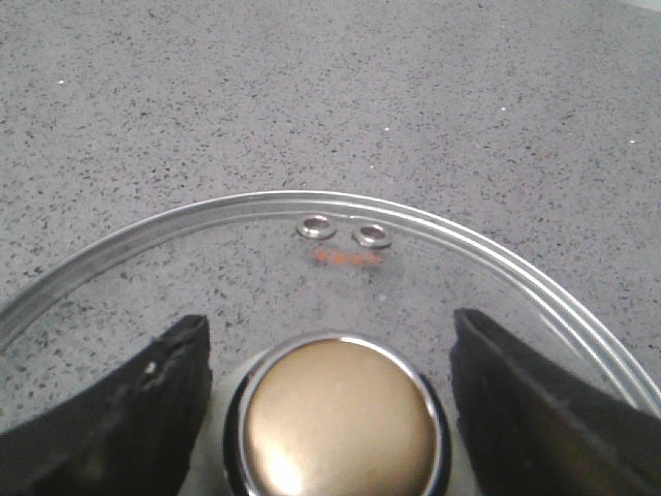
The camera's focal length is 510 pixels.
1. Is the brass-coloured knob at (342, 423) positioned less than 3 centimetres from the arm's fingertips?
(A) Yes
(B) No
A
